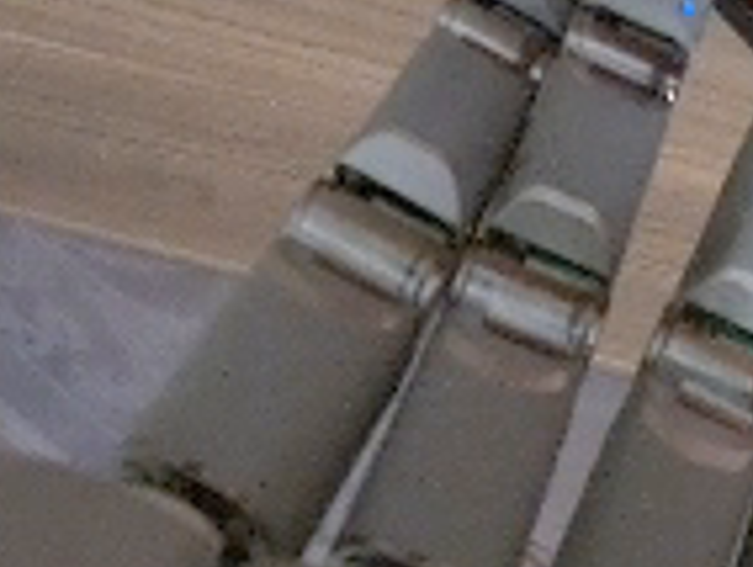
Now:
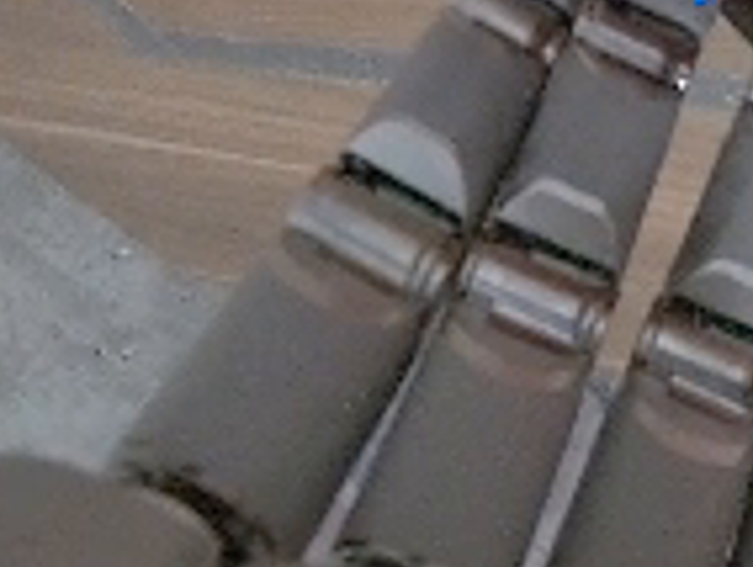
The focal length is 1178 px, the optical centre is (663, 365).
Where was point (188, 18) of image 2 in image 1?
out of view
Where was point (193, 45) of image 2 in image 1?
out of view
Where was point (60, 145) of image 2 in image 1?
out of view
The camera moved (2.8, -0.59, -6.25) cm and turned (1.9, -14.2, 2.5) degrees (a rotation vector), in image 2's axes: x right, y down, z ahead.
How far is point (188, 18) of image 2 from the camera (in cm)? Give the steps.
In image 1: out of view, so can't triangulate
Estimated depth ≈ 44.7 cm
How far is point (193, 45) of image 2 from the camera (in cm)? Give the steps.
In image 1: out of view, so can't triangulate
Estimated depth ≈ 46.2 cm
